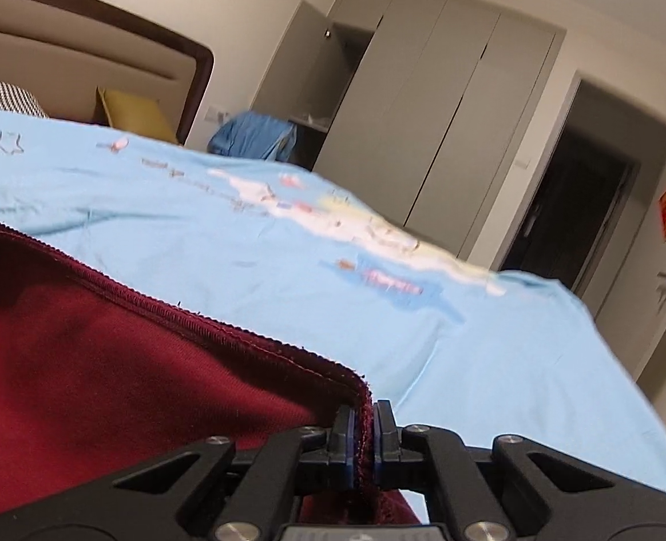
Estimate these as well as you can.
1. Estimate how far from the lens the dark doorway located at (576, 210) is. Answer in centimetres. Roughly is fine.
387
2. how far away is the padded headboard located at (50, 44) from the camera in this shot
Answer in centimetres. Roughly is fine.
131
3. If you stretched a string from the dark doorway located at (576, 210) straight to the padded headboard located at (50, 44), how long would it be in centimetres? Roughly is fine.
453
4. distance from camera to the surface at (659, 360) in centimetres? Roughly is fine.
198
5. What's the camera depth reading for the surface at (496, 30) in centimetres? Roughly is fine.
258
